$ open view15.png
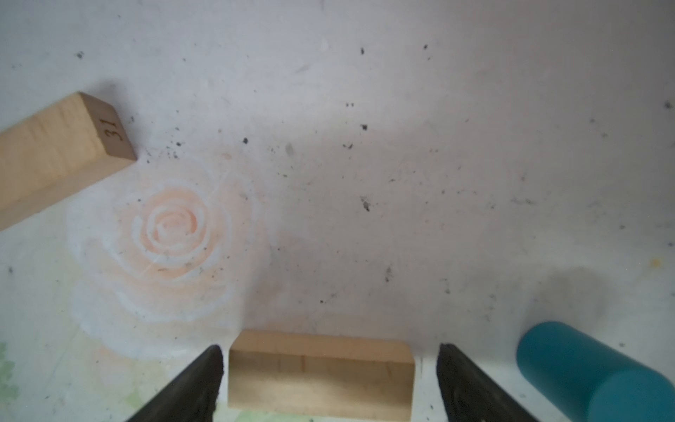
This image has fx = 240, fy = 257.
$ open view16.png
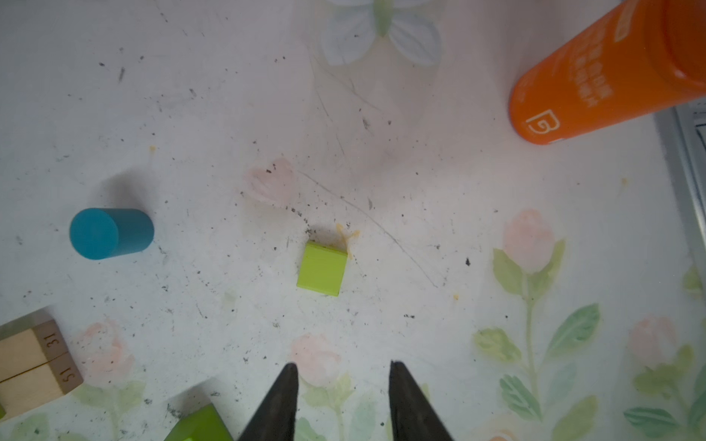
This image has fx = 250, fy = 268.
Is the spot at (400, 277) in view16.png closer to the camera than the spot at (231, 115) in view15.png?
Nope.

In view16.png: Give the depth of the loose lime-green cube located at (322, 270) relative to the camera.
Approx. 17.3 centimeters.

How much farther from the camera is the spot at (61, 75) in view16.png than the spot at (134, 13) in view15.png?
7.1 centimeters.

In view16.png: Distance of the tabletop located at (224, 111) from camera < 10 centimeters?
Nope.

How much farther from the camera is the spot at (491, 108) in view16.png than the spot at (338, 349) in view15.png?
9.8 centimeters.

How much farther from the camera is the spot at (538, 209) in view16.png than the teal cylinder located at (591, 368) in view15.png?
11.9 centimeters.

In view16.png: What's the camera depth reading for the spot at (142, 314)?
Approx. 17.9 centimeters.

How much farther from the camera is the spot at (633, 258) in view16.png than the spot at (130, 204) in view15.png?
10.1 centimeters.

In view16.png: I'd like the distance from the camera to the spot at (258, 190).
Approx. 18.4 centimeters.

